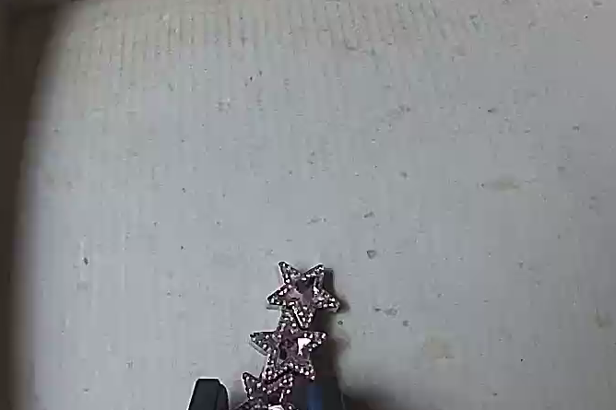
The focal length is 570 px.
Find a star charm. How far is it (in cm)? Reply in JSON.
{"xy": [301, 295], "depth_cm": 13.8}
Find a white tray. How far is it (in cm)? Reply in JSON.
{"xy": [475, 99], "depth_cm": 15.4}
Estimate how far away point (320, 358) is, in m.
0.134
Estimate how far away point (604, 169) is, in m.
0.143
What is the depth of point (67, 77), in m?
0.172
